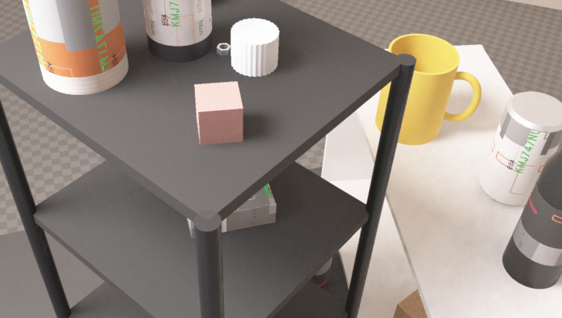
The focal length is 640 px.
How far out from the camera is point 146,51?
1.610ft

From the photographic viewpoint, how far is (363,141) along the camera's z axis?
1.078m

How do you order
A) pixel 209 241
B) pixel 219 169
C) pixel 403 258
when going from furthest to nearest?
pixel 403 258
pixel 219 169
pixel 209 241

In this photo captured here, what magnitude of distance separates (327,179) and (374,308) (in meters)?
0.265

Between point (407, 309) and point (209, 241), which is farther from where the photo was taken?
point (407, 309)

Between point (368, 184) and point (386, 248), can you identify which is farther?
point (368, 184)

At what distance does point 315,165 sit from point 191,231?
186.9 centimetres

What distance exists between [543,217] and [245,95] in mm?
322

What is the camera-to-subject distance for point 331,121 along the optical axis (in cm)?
44.2

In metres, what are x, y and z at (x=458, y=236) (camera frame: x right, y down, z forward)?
(0.195, 0.085, 0.705)

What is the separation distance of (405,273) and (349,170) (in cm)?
21.5

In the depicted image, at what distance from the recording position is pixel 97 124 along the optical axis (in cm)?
42.8

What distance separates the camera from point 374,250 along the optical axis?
103.0 centimetres

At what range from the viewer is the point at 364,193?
1118 mm

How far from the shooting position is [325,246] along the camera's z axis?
584 millimetres

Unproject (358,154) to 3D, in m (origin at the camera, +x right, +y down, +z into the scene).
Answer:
(0.134, -0.007, 1.099)

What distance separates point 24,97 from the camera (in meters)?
0.455
